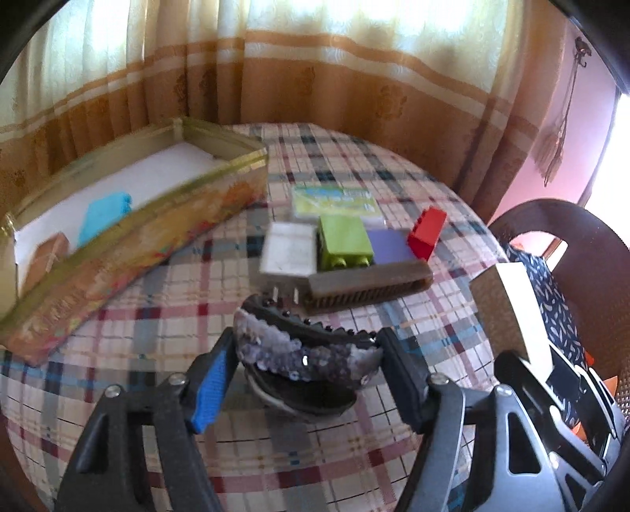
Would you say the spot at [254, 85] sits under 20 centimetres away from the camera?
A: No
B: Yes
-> A
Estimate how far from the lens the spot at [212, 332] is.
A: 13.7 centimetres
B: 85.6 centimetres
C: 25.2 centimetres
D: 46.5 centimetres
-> A
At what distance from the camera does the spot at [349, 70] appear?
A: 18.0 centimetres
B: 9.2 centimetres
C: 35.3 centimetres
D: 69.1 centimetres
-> C
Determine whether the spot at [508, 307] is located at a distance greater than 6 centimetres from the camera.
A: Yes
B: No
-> A
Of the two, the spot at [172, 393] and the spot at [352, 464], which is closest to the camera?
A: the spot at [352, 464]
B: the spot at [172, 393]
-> B
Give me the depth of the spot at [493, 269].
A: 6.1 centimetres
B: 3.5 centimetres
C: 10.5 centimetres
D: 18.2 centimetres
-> C
